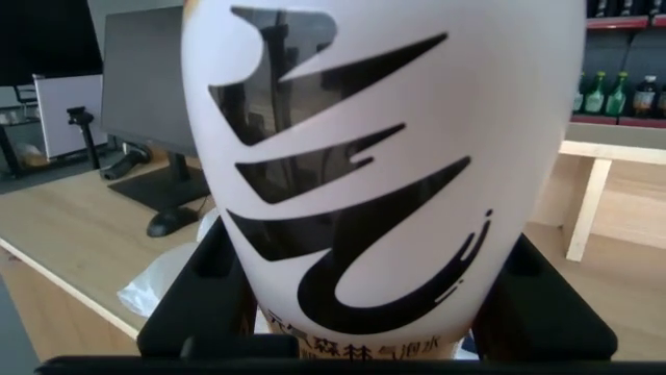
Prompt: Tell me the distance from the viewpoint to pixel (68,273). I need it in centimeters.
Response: I'd estimate 47.1 cm.

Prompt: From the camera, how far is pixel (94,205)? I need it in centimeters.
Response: 68.4 cm from the camera.

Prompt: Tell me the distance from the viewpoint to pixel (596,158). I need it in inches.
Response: Roughly 17.2 in.

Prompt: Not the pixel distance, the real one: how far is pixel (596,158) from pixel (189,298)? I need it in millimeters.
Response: I'd say 525 mm.

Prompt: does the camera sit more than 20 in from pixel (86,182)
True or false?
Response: True

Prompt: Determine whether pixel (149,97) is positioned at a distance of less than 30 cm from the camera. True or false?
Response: False

